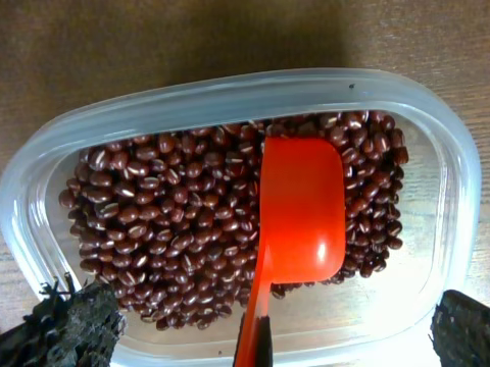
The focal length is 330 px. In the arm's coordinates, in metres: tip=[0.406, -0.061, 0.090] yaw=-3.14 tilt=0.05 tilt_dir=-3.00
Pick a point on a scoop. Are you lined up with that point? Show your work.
Scoop: pixel (300, 256)
Spot straight below the gripper: (277, 263)
Error right in the picture ≈ 0.007 m
Error up in the picture ≈ 0.003 m
Picture right, in the arm's axes = (cos(yaw), sin(yaw)) = (cos(-3.14), sin(-3.14)) = (-1.000, -0.002)
Picture up, in the arm's axes = (-sin(yaw), cos(yaw)) = (0.002, -1.000)
Move = error right · picture right + error up · picture up = 0.007 · (-1.000, -0.002) + 0.003 · (0.002, -1.000) = (-0.007, -0.003) m
Goal = tip + move = (0.406, -0.061) + (-0.007, -0.003) = (0.399, -0.064) m
Length of the move = √((-0.007)² + (-0.003)²) = 0.008 m
Lined up (within 0.02 m)? 0.008 < 0.02, so yes
